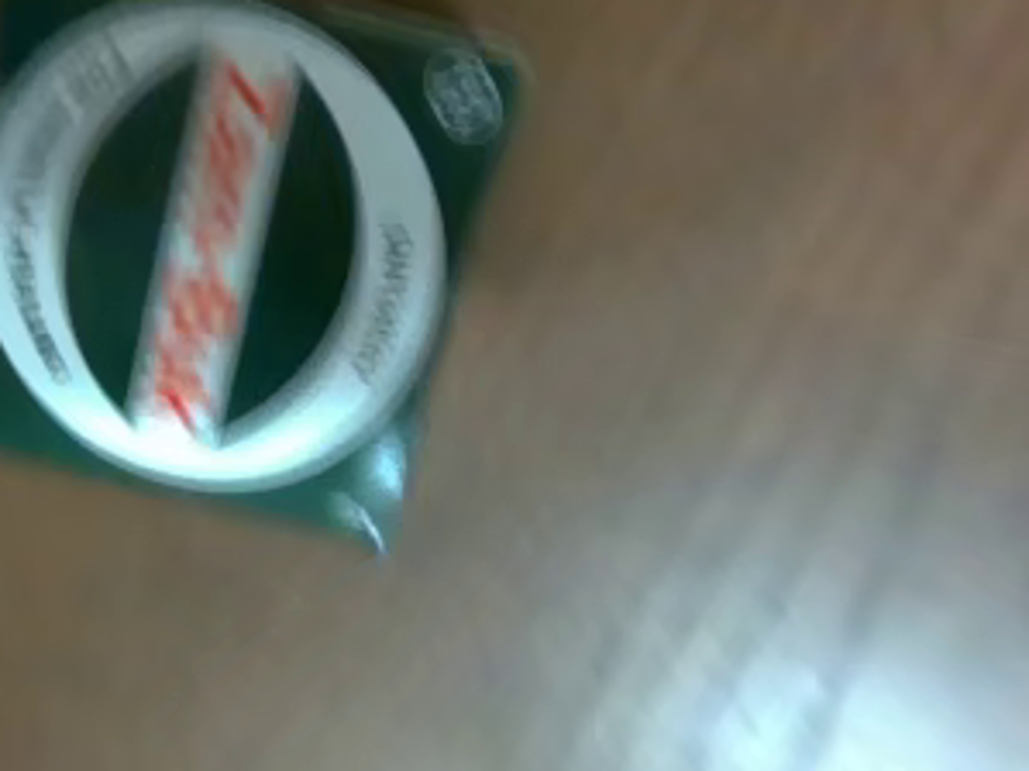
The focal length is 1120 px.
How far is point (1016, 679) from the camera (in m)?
0.175
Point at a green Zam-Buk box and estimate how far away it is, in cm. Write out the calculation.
Pixel: (242, 146)
Opposite edges: (144, 484), (268, 1)
Span in the image = √((268 - 144)² + (484 - 1)²) = 499 px
Physical span ≈ 5.9 cm
Distance = focal length · physical span / span in the image = 1120 · 5.9 / 499 = 13.2 cm
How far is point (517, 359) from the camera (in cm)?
16.2
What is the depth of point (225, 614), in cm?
17.4
